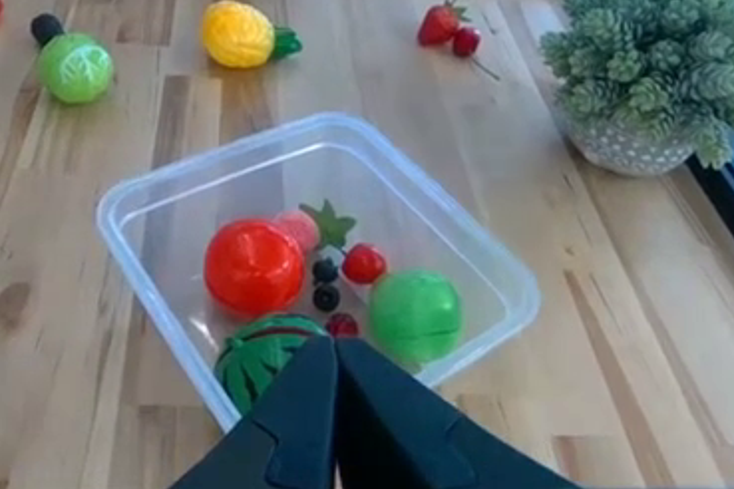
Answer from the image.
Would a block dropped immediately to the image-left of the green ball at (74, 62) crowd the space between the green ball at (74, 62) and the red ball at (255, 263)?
no
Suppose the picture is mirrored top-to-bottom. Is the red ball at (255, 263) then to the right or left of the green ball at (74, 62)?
right
